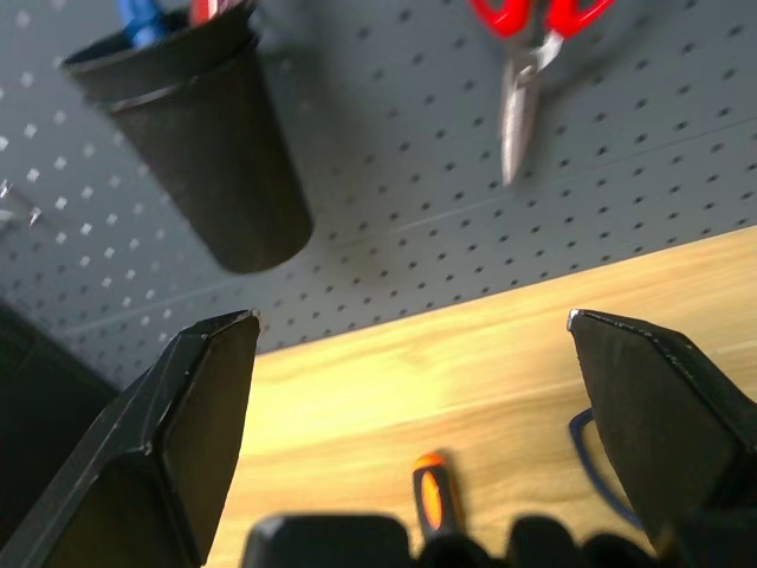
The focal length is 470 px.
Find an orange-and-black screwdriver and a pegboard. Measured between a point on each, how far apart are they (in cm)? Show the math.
Orange-and-black screwdriver: pixel (438, 503), depth ≈ 27.8 cm
Pegboard: pixel (640, 166), depth ≈ 30.7 cm
Difference across the image ≈ 25.2 cm
Depth difference = 30.7 - 27.8 = 2.9 cm
Straight-line distance = sqrt(difference across the image^2 + depth difference^2) = sqrt(25.2^2 + 2.9^2) = 25.4 cm
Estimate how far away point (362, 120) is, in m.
0.292
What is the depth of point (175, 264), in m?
0.371
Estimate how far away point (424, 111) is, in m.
0.291
